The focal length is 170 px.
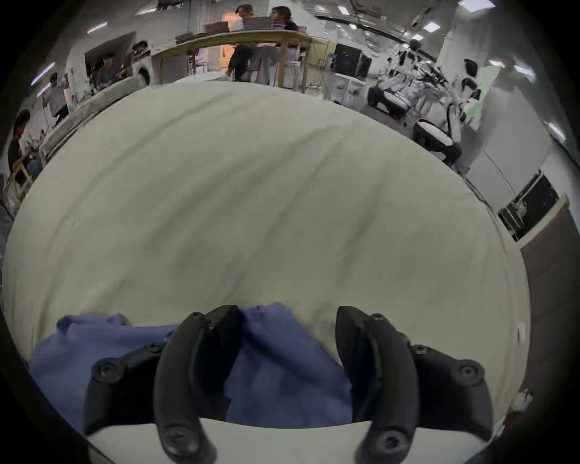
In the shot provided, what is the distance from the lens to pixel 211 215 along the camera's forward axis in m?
0.13

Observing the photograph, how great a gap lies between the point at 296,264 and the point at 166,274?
0.10 m

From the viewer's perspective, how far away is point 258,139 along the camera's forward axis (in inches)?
7.38

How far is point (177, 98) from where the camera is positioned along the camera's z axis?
265mm

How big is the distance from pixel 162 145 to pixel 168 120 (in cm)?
9.4

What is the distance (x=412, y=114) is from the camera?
1941 mm

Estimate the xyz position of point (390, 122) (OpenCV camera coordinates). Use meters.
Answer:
(1.328, -1.449, 1.725)

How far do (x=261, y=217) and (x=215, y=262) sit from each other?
0.160 feet

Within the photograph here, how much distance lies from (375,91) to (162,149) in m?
3.08

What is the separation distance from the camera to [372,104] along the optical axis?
6.831ft

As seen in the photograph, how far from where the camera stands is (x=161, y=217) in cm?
11.8

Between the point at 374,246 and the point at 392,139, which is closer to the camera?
the point at 374,246

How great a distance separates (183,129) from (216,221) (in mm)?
182

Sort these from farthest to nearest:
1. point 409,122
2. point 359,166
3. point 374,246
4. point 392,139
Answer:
point 409,122 > point 392,139 > point 359,166 > point 374,246

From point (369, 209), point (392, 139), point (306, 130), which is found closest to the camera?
point (369, 209)

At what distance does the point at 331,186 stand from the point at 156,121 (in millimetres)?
324

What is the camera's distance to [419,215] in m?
0.17

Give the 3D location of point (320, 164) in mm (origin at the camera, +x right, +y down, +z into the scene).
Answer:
(33, -74, 177)

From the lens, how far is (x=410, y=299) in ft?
0.37

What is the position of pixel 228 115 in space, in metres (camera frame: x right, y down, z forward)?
(-0.096, -0.184, 0.219)

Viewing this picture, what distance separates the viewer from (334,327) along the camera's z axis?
0.10 meters

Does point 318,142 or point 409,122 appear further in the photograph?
point 409,122

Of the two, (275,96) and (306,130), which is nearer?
(306,130)
